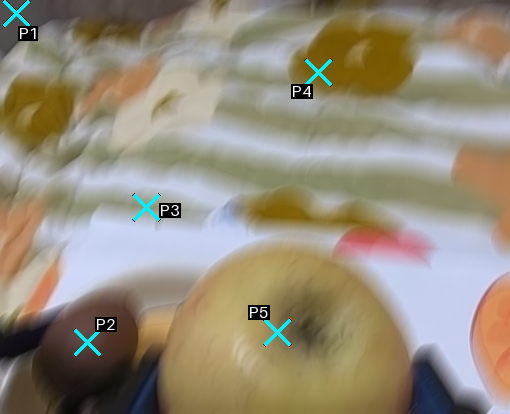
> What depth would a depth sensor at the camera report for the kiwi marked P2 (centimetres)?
16.7
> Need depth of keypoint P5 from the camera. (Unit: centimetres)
8.4
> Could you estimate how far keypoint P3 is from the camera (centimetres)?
62.1
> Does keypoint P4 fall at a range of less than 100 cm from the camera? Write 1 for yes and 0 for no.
1
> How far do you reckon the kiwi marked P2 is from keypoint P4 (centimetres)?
70.0
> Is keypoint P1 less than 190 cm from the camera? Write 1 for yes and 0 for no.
1
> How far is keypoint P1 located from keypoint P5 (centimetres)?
150.6
